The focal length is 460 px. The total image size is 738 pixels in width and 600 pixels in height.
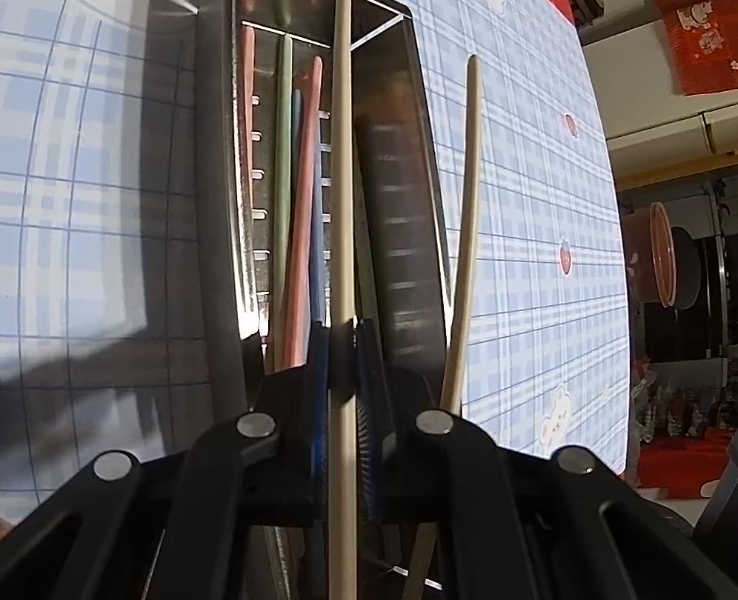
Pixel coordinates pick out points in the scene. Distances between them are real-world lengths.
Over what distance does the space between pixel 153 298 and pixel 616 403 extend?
0.505m

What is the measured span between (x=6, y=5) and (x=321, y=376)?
0.162m

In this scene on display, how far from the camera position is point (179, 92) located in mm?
146

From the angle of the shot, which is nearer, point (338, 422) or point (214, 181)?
point (338, 422)

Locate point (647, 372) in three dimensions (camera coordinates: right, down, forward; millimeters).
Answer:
(1739, 518, 2467)

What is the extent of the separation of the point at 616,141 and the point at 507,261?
1577 mm

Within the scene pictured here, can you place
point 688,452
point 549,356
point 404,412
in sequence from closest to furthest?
1. point 404,412
2. point 549,356
3. point 688,452

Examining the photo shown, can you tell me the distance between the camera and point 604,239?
45.9cm

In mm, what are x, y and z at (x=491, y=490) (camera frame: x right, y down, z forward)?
(20, 31, 68)

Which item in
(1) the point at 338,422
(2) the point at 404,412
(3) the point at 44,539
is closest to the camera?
(3) the point at 44,539

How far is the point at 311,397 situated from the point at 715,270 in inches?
140.52

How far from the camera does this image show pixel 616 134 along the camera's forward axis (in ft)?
4.888

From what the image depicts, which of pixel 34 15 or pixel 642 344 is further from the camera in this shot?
pixel 642 344

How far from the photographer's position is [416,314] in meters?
0.194

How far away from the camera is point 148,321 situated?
0.140 m

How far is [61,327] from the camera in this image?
0.389 feet

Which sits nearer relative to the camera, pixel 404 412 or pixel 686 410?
pixel 404 412

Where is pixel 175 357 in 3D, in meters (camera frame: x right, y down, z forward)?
(-0.065, 0.021, 0.146)

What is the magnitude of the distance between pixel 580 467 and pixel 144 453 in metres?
0.131

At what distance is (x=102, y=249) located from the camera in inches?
5.07

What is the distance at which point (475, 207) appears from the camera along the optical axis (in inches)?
6.20

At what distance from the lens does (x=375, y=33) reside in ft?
0.615

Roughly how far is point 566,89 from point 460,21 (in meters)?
0.209
